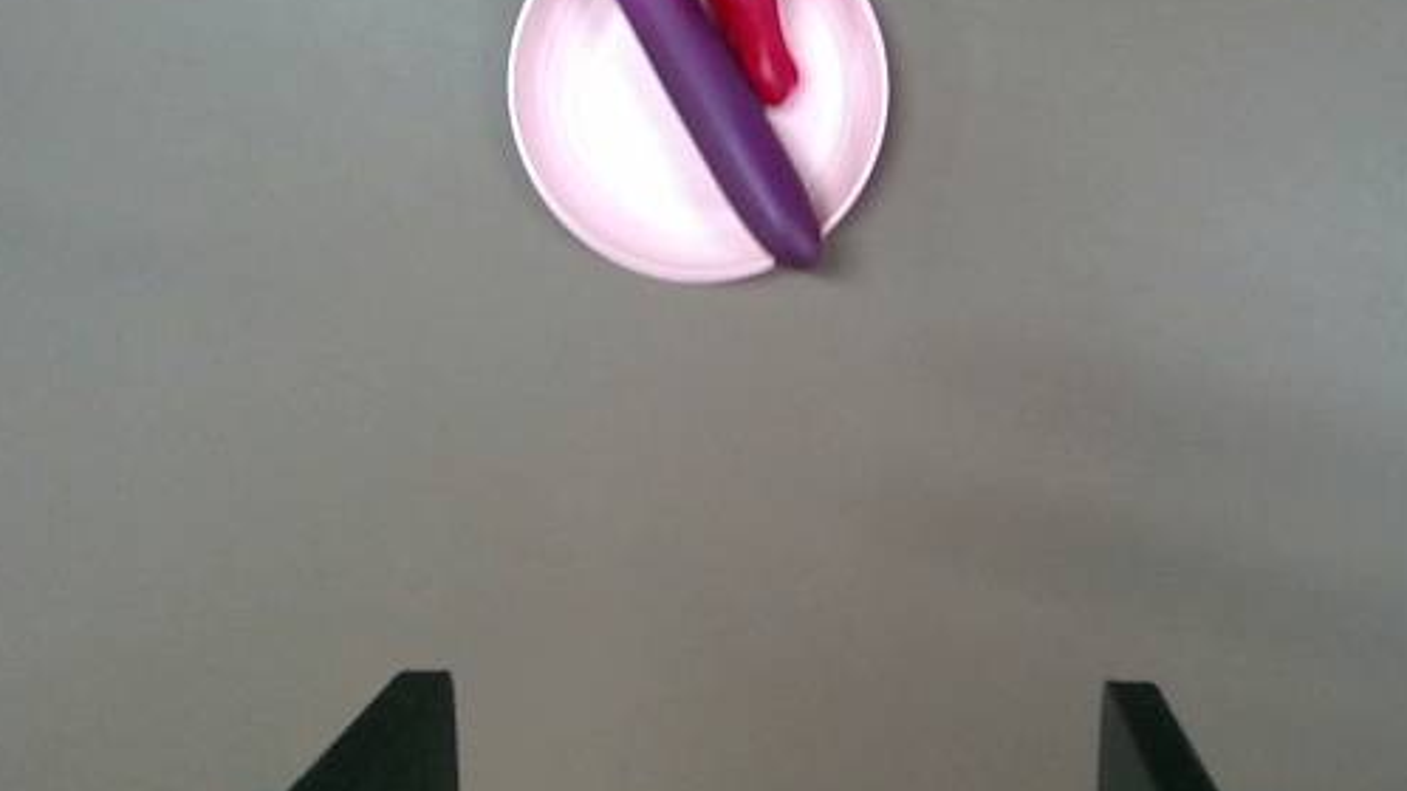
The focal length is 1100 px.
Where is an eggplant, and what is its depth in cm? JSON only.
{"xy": [699, 66], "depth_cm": 54.3}
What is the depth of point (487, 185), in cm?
60.0
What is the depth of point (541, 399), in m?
0.61
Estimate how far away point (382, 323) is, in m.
0.61
